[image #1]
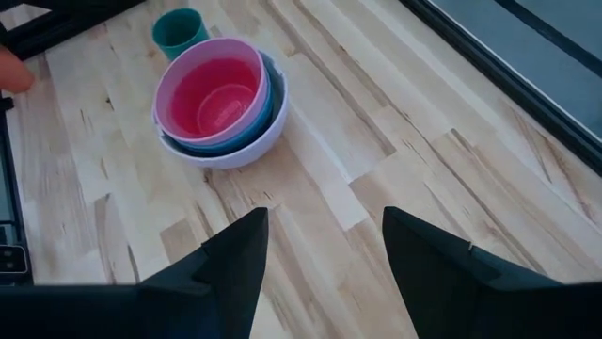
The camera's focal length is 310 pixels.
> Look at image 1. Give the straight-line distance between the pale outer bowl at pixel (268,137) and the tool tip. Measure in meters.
roughly 0.275 m
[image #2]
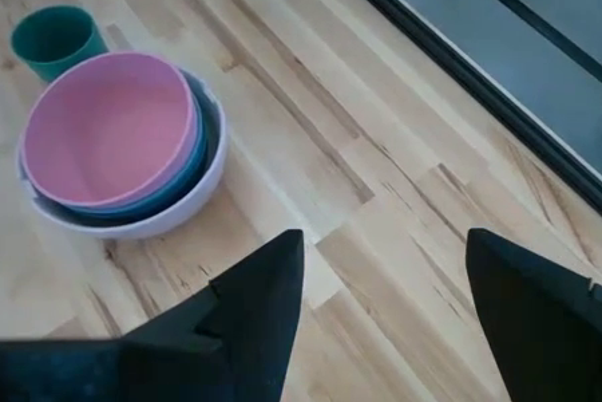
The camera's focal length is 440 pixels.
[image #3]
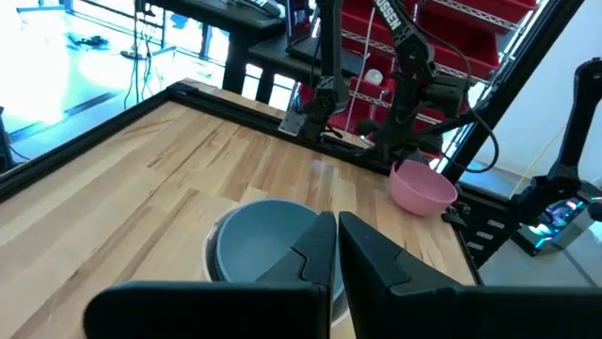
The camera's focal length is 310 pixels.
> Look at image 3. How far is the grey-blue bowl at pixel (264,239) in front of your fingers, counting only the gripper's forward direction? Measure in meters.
roughly 0.228 m
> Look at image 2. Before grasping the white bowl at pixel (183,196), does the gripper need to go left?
yes
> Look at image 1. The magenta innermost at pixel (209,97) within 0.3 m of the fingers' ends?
no
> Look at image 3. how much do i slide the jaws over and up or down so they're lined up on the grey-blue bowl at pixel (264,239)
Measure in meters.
left: 0.059 m, down: 0.150 m
